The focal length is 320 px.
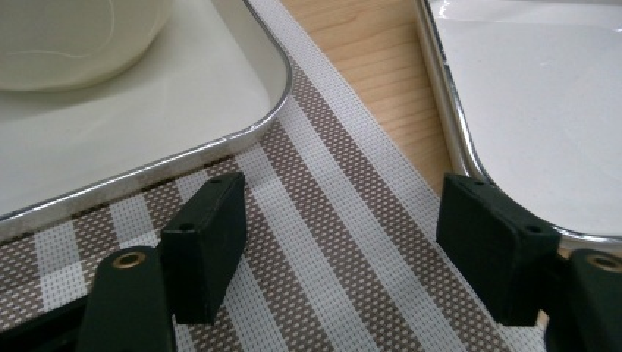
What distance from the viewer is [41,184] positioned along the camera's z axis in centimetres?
10.7

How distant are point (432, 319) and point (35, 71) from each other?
0.483 feet

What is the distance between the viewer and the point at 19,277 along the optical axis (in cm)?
9.4

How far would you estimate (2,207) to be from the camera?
4.03 inches

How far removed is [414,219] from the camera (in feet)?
0.367

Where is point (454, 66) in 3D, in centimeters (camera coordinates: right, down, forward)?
(6.5, -5.1, 14.5)

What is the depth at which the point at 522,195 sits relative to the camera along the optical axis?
112 millimetres

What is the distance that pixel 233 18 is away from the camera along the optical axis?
0.150 m

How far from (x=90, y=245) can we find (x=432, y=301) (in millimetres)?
108

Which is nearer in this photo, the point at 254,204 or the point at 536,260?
the point at 536,260

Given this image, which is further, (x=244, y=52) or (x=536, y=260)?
(x=244, y=52)

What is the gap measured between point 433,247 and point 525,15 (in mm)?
148

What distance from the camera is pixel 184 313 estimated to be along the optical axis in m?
0.067

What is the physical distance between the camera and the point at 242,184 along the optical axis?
0.296 ft

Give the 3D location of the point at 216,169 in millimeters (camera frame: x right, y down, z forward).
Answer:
(-35, -3, 117)

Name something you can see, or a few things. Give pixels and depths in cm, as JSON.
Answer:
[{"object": "small white tray", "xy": [147, 125], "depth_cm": 12.2}, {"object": "striped mat", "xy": [330, 242], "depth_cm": 10.5}, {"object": "empty white tray", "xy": [528, 110], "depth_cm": 13.5}]

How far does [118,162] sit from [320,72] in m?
0.091

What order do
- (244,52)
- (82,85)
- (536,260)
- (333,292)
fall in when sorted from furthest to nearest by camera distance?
(244,52) > (82,85) > (333,292) > (536,260)
